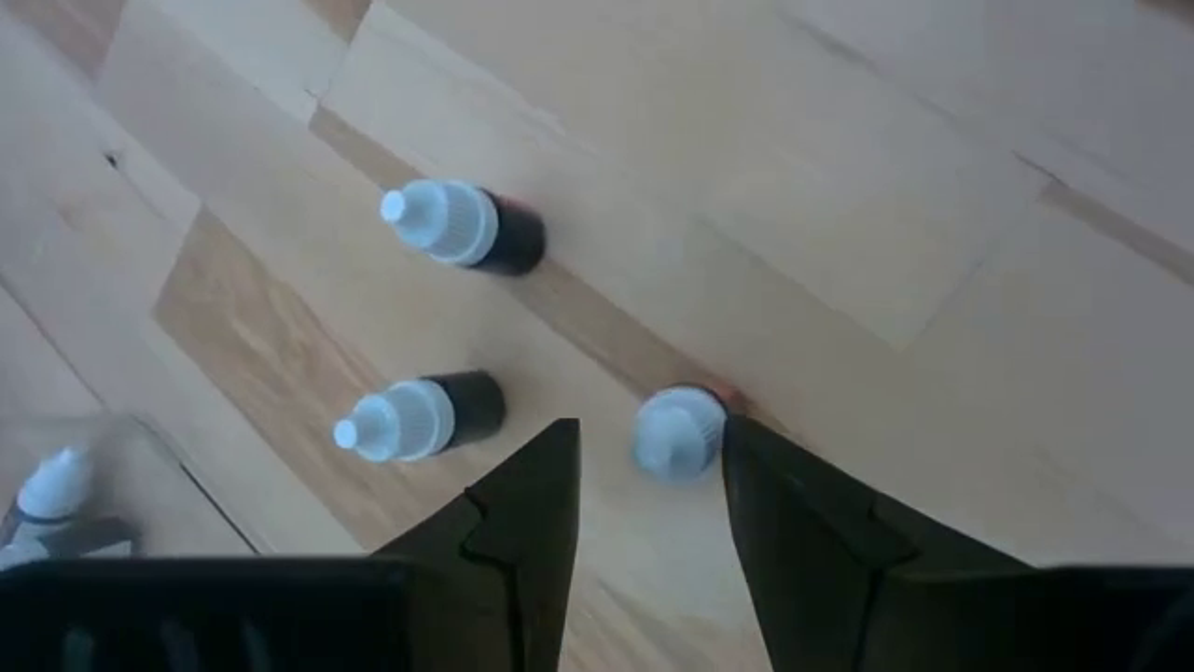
Need depth of the small dark bottle seen at (478, 232) from the camera. Answer: About 13.1 centimetres
What's the small dark bottle seen at (478, 232)'s width? Answer: About 1.8 centimetres
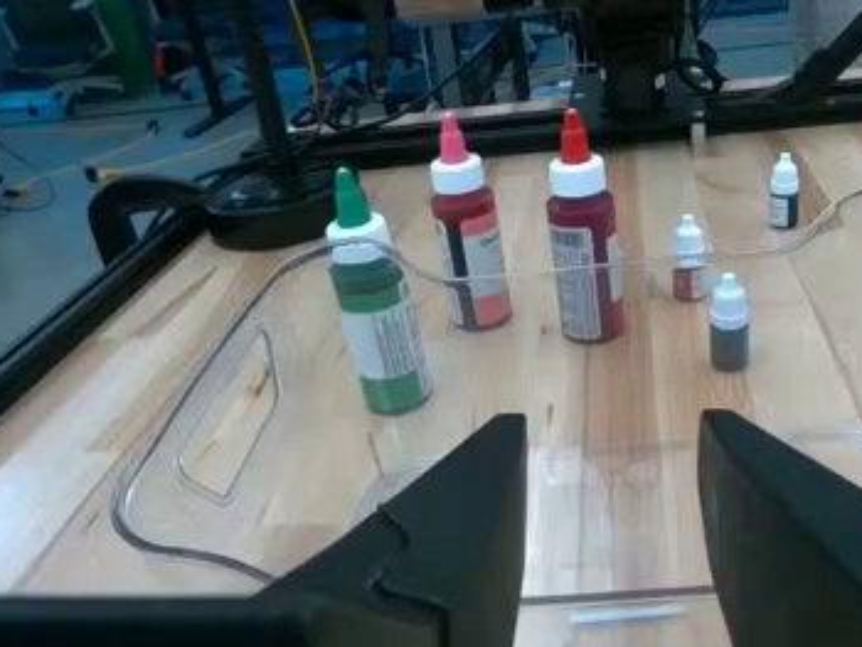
Need depth of the small bottle seen at (368, 276) from the camera. Answer: About 35.9 centimetres
What's the small bottle seen at (368, 276)'s width? Answer: About 3.2 centimetres
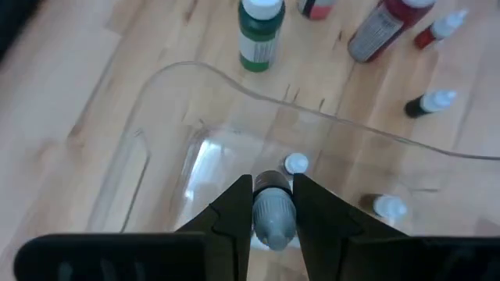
Need depth of the small bottle seen at (254, 59) from the camera. Answer: About 22.8 centimetres
What's the tiny white-capped bottle seen at (434, 101)'s width? Answer: About 1.8 centimetres
